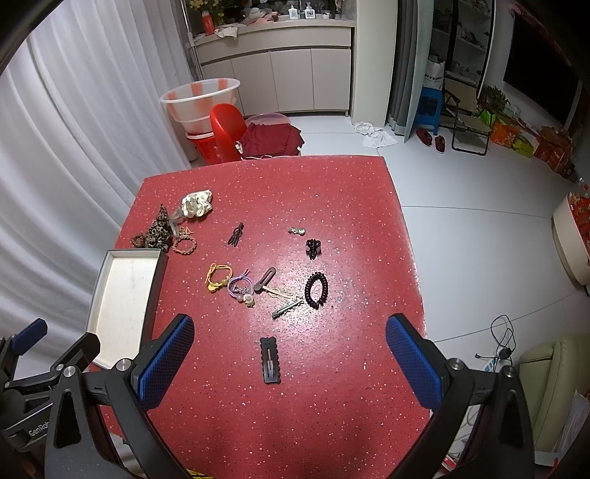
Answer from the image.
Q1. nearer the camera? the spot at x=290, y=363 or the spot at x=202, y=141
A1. The spot at x=290, y=363.

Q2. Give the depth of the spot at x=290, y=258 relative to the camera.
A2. 17.3 inches.

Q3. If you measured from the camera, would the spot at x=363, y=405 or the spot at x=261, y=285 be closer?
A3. The spot at x=363, y=405.

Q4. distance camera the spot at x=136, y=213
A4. 22.0 inches.

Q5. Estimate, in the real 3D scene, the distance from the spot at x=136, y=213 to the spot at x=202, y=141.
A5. 32.4 inches.

